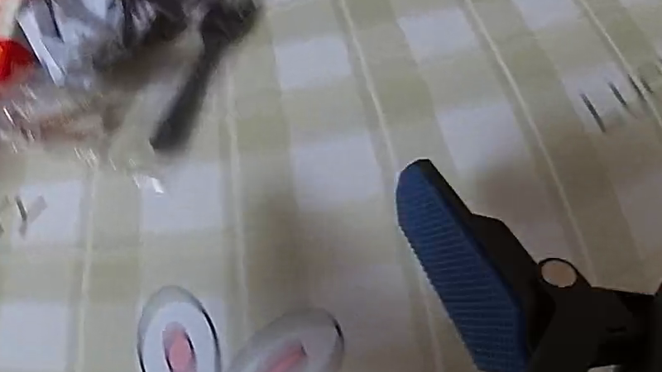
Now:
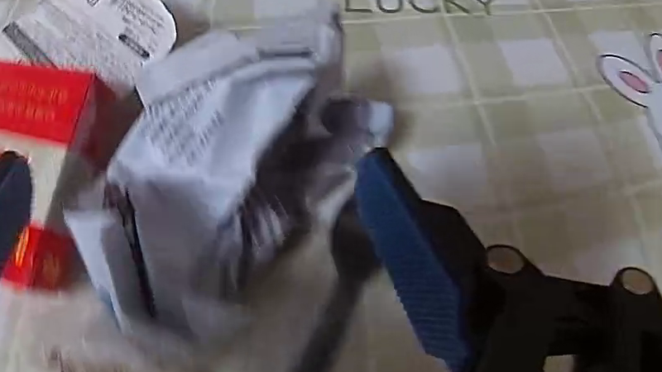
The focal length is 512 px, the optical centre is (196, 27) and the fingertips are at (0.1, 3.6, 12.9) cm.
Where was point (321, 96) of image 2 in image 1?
out of view
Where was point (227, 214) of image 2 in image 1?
out of view
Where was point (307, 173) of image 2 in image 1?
out of view
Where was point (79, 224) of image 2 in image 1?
[25, 18]
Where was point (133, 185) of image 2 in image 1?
out of view
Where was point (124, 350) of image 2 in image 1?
[60, 100]
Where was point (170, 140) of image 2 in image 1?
out of view
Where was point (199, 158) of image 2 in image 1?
out of view
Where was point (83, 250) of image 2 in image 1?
[29, 36]
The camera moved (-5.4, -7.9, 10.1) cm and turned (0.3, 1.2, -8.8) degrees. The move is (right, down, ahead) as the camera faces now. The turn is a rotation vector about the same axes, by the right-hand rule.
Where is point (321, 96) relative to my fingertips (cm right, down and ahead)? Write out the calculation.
In image 1: out of view, so can't triangulate
Depth: about 16.8 cm
Right of the camera = (x - centre x) * depth / focal length = (321 - 196) * 16.8 / 512 = 4.1 cm
Down from the camera = (y - centre y) * depth / focal length = (96 - 27) * 16.8 / 512 = 2.3 cm
From the fingertips = (right, down, depth) - fingertips = (4.1, 2.3, 16.8) - (0.1, 3.6, 12.9) = (4.0, -1.3, 3.9) cm
Between the fingers? no
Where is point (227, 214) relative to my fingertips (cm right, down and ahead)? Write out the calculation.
In image 1: out of view, so can't triangulate
Depth: about 14.8 cm
Right of the camera: about 0.9 cm
Down from the camera: about 5.7 cm
From the fingertips = (right, down, depth) - fingertips = (0.9, 5.7, 14.8) - (0.1, 3.6, 12.9) = (0.8, 2.1, 1.9) cm
Between the fingers? no
